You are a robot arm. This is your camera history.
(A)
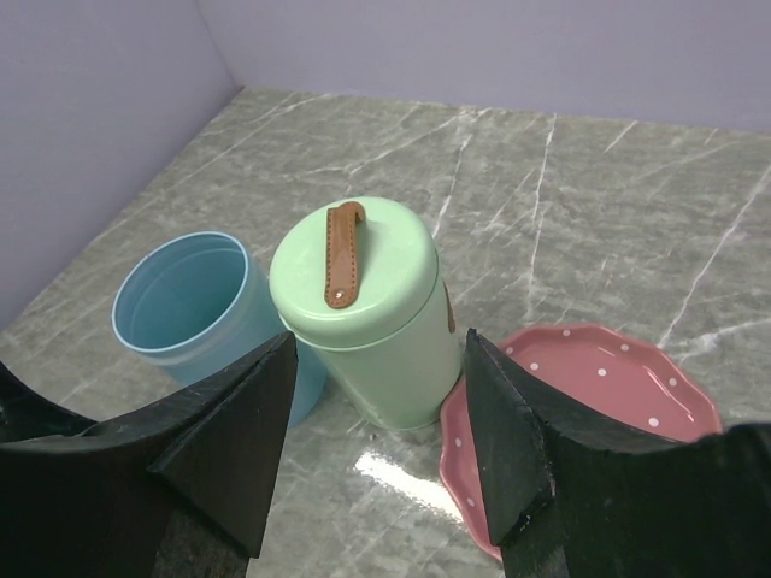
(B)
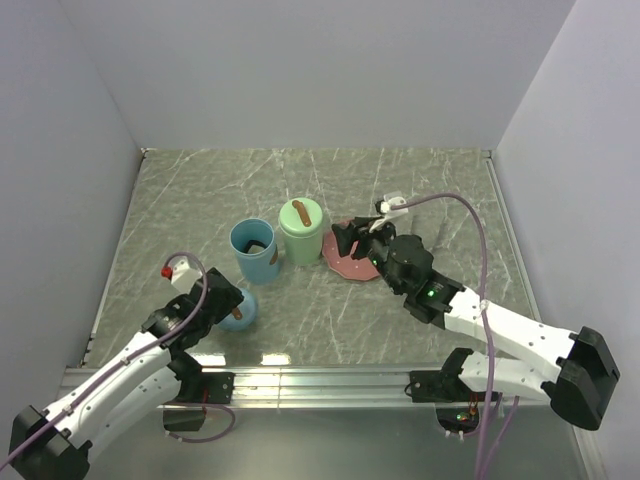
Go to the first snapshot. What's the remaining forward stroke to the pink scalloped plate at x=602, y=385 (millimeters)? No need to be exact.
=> 96 mm.
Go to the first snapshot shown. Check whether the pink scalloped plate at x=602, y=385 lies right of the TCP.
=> Yes.
